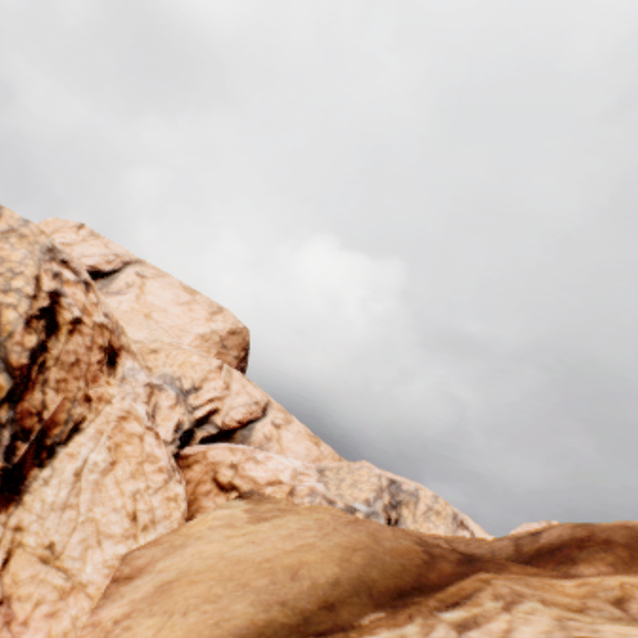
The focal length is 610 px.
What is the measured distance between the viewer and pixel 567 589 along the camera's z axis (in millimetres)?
5943

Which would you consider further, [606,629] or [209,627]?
[606,629]

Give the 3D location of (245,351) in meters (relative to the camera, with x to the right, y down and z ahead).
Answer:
(-9.08, 4.25, 72.50)

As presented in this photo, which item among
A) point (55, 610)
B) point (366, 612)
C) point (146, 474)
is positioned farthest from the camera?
point (146, 474)

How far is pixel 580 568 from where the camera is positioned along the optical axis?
6.42m

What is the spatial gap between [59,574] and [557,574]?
24.7m

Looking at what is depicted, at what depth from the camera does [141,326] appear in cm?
4223

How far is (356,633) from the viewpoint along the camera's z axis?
3814mm

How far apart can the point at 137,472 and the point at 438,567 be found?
89.7 feet

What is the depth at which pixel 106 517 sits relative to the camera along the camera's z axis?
2782 cm

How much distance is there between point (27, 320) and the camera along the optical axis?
25.3m

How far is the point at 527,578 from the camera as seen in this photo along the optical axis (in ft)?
19.6

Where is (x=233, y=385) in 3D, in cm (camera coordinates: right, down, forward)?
(-575, 459, 3969)

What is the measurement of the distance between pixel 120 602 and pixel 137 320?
40413 millimetres

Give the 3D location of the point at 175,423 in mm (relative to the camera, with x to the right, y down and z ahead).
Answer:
(-8635, 6346, 35186)

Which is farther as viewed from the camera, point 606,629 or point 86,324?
point 86,324

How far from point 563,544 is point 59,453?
82.8 ft

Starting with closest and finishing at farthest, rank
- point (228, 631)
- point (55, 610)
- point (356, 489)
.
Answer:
point (228, 631)
point (55, 610)
point (356, 489)

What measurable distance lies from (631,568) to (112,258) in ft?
236

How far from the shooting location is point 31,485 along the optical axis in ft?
83.3

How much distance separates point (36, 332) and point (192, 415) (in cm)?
1281

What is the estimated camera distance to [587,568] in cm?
640

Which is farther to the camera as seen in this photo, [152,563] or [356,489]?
[356,489]
